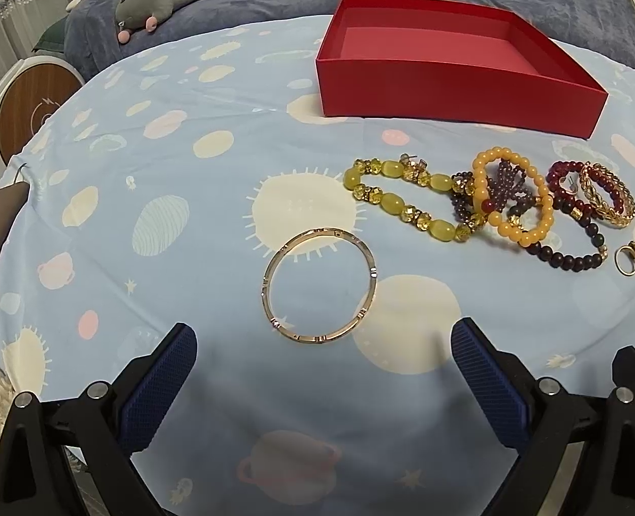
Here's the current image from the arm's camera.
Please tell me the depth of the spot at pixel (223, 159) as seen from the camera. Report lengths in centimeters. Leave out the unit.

21

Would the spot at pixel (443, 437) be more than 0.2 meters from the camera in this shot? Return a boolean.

False

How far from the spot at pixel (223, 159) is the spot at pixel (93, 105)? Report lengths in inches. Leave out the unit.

13

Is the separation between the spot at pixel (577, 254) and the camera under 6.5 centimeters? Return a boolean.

False

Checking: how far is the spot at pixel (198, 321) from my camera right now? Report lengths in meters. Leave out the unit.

0.15

